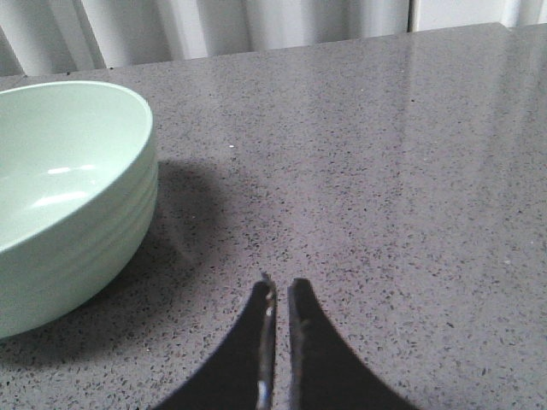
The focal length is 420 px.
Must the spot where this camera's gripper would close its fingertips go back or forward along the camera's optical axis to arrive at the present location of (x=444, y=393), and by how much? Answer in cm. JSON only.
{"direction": "forward", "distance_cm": 8.5}

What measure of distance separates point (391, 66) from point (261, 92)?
16.0 cm

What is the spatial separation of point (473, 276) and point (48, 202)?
31.3 cm

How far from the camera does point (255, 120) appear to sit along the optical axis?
43.8cm

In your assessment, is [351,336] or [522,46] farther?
[522,46]

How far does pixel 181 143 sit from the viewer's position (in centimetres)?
41.9

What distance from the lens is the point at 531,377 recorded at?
20.3 centimetres

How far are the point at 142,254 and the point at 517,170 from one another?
0.948ft

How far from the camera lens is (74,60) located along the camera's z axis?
0.64 metres

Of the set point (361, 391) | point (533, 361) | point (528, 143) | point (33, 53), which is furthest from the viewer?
point (33, 53)

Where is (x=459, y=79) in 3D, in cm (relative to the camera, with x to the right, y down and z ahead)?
(19.7, -12.7, 45.6)

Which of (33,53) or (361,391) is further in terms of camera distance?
(33,53)

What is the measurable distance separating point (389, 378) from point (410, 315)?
1.59 inches

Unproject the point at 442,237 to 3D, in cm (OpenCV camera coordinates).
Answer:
(11.0, 2.8, 27.9)

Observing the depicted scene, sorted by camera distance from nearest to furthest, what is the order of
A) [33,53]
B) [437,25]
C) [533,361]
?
[533,361], [437,25], [33,53]

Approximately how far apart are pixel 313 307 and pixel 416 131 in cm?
32.6

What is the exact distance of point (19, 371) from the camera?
0.778ft

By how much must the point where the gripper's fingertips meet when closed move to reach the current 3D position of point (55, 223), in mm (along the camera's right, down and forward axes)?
(-97, -20, 67)

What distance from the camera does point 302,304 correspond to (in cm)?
9.6

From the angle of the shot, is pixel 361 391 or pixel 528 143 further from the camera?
pixel 528 143

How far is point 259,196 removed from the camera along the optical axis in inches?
13.24

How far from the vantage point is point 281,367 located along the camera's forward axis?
0.10 m

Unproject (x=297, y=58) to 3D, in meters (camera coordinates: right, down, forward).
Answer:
(0.027, -0.184, 0.560)

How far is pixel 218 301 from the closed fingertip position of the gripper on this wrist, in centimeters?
15.0

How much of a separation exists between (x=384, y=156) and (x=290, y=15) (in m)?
0.32

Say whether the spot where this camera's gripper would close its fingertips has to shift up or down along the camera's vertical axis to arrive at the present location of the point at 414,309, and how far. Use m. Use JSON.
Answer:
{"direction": "down", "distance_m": 0.033}

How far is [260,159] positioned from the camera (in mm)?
379
